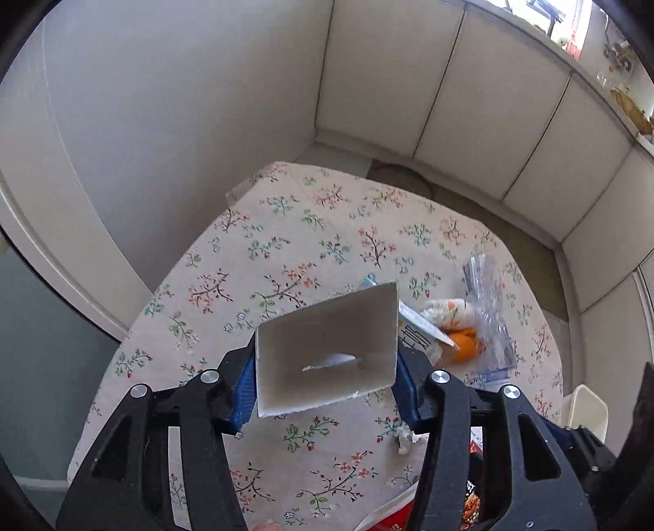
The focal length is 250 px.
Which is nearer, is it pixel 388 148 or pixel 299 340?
pixel 299 340

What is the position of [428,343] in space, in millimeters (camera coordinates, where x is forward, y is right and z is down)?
(220, 97, 73)

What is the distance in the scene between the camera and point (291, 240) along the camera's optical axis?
315 mm

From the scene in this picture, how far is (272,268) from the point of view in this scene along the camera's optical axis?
0.291 meters

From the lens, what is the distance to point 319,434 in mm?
199

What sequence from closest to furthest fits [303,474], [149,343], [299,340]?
[299,340]
[303,474]
[149,343]

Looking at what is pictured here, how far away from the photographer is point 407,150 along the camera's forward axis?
836mm

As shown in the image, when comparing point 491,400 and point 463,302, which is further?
point 463,302

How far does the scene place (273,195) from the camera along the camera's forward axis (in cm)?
36.3

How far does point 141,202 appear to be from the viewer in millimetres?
313

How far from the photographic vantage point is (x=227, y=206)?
0.575 m

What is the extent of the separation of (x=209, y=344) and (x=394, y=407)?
200 millimetres

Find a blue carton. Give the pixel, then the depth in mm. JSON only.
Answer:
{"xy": [327, 351], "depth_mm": 93}

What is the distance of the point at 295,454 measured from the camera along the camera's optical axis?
0.604 ft

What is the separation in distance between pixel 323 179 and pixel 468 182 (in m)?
0.725

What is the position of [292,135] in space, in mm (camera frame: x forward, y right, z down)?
(753, -114, -437)

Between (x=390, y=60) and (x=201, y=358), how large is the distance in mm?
903

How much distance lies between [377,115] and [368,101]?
60 mm
